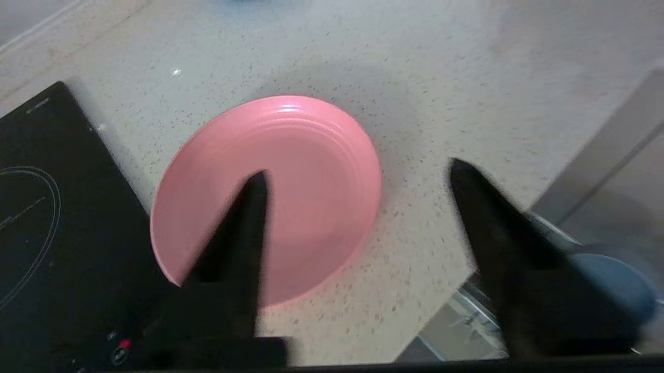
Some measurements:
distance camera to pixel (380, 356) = 25 cm.
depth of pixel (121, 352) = 26 cm.
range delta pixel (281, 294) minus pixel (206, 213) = -6 cm.
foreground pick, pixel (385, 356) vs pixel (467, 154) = Pixel (385, 356).
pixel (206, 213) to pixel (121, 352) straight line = 13 cm.
